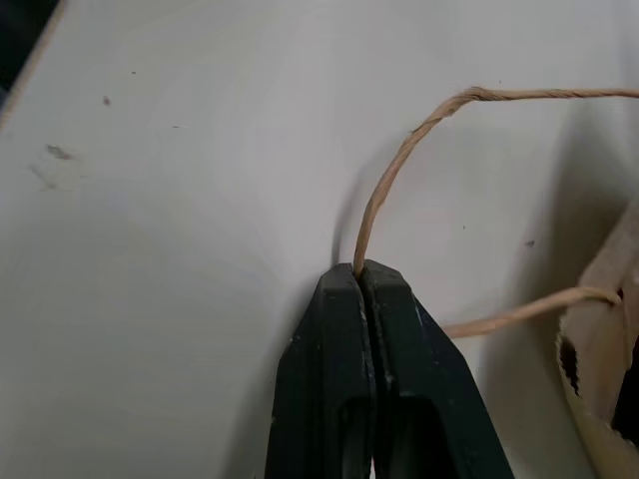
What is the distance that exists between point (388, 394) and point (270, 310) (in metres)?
0.040

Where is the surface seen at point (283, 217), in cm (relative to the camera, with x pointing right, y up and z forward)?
(-0.8, 0.5, 9.9)

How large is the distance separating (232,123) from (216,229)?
2.8cm

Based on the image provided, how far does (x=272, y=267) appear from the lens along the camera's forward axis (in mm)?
95

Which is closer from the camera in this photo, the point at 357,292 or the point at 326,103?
the point at 357,292

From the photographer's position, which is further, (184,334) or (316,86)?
(316,86)

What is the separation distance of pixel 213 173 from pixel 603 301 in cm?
10.6

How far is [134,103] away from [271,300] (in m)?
0.056

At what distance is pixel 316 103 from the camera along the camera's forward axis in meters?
0.109

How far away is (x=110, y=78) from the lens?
0.088m

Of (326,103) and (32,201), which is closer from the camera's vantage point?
(32,201)

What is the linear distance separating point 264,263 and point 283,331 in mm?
17

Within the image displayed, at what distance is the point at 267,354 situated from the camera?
0.296 feet

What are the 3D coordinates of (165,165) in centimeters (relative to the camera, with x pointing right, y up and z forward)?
(-3.5, 1.7, 9.0)

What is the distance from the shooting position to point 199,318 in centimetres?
8.6

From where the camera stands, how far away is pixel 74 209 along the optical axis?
3.18 inches

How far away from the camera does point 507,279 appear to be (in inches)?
4.84

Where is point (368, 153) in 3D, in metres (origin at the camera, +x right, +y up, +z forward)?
(0.015, 0.025, 0.113)

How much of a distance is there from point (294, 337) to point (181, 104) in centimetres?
6.2

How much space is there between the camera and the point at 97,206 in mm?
83

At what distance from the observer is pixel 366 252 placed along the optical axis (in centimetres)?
10.6
